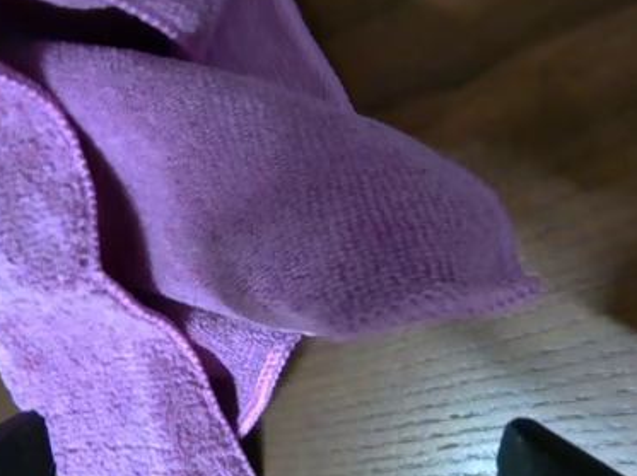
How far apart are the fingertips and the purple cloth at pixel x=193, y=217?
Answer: 5.6 cm
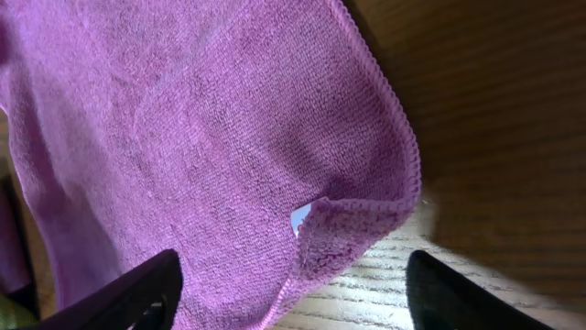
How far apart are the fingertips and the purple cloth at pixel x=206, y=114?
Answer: 9.0 cm
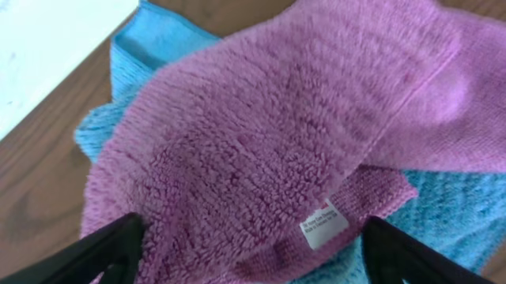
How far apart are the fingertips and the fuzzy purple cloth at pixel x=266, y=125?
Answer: 4.1 cm
